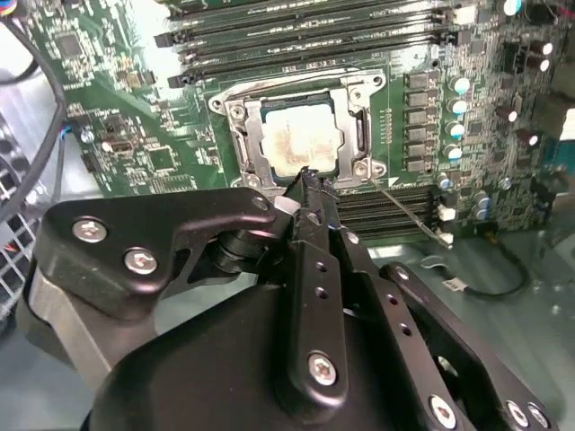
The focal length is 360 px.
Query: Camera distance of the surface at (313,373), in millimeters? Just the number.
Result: 60
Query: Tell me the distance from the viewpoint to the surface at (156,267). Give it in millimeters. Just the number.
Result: 70
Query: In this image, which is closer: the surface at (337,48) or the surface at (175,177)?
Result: surface at (337,48)
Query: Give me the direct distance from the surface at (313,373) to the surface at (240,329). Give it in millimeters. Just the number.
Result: 17
